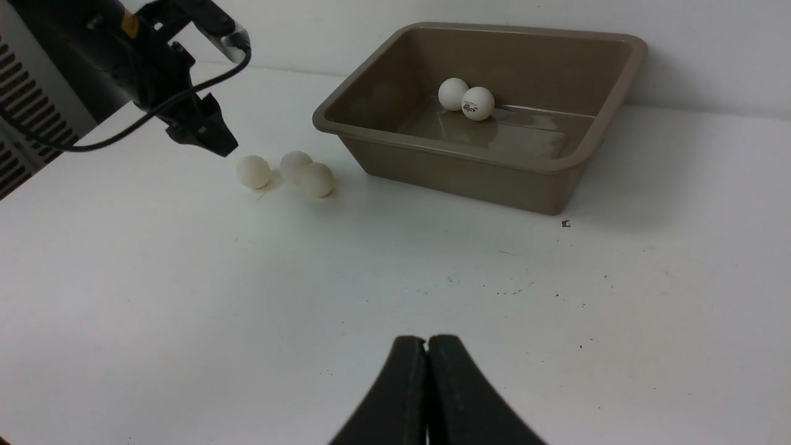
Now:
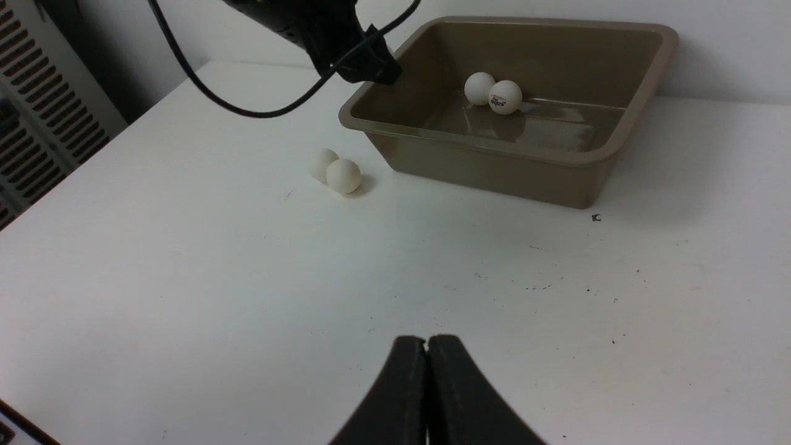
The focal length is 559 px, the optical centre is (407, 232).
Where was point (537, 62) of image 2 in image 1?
[510, 69]
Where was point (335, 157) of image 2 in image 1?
[308, 160]
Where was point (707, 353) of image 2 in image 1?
[672, 358]
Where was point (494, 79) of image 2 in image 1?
[468, 85]
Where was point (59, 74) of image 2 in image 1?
[26, 71]
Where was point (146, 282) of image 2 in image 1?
[111, 285]
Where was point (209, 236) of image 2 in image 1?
[177, 238]
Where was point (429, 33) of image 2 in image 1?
[404, 39]
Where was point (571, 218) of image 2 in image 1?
[542, 224]
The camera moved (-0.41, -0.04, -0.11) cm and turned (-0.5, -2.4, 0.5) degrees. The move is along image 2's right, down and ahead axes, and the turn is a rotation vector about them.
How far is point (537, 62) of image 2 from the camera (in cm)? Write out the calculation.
Match in image 1: (510, 69)
Lens distortion: small
With the camera's turn undone = (510, 69) rotated by (0.5, 2.4, -0.5) degrees = (533, 61)
Disparity in x = 533 - 537 = -4 px, too small to triangulate
Depth ~ 66.7 cm
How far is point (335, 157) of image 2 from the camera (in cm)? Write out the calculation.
Match in image 1: (308, 160)
Lens distortion: small
With the camera's turn undone = (308, 160) rotated by (0.5, 2.4, -0.5) degrees = (331, 156)
Disparity in x = 331 - 335 = -4 px, too small to triangulate
Depth ~ 66.9 cm
